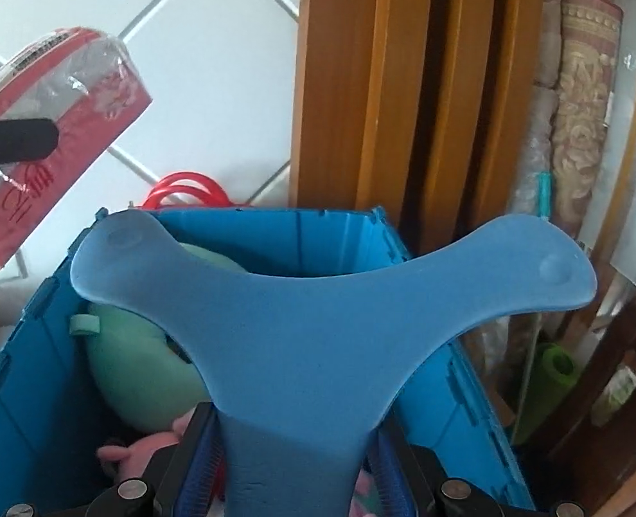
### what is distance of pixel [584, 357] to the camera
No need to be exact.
1.03 m or so.

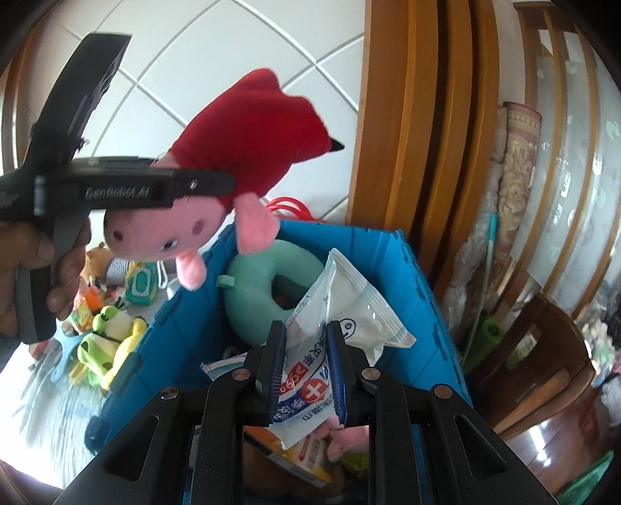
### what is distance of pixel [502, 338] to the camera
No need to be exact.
0.81 m or so.

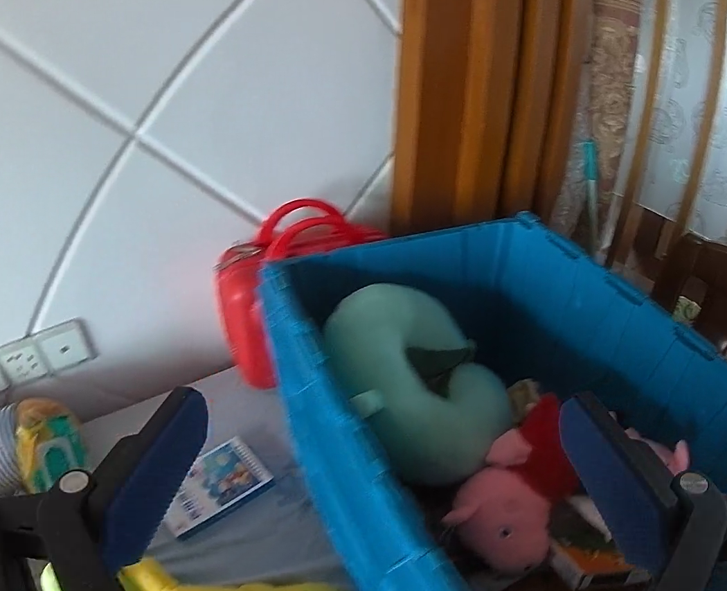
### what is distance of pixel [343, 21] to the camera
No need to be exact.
0.63 m or so.

